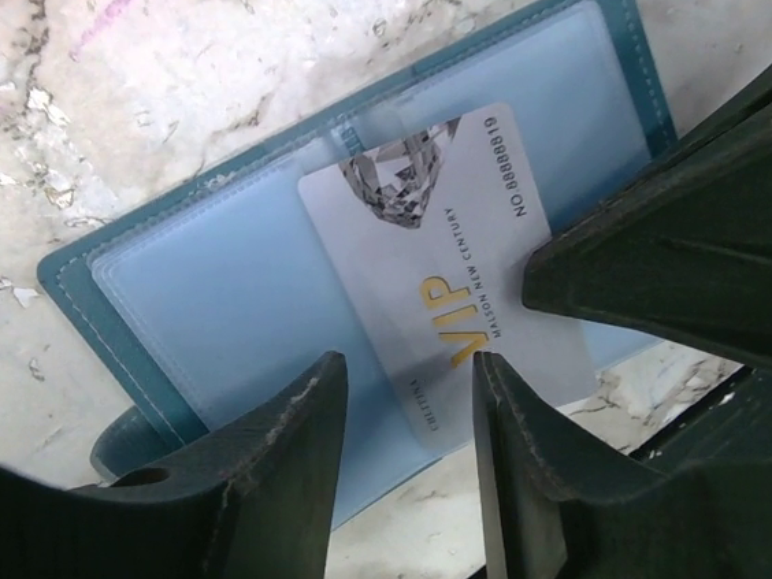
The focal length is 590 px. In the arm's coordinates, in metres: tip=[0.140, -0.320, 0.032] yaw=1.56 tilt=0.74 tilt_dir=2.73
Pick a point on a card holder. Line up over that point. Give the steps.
Card holder: at (199, 293)
Spot straight below the gripper: (399, 352)
Gap right in the image ≈ -0.049 m
Gap up in the image ≈ 0.019 m
Image right, in the arm's axes = (cos(yaw), sin(yaw)) = (cos(1.56), sin(1.56)) = (0.011, 1.000)
Image up, in the arm's axes = (-sin(yaw), cos(yaw)) = (-1.000, 0.011)
Move = gap right × image right + gap up × image up = -0.049 × (0.011, 1.000) + 0.019 × (-1.000, 0.011) = (-0.020, -0.049) m
New position = tip + move = (0.140, -0.320) + (-0.020, -0.049) = (0.120, -0.369) m
Length of the move = √((-0.020)² + (-0.049)²) = 0.053 m
Lined up before moving (within 0.02 m)? 0.053 ≥ 0.02, so no
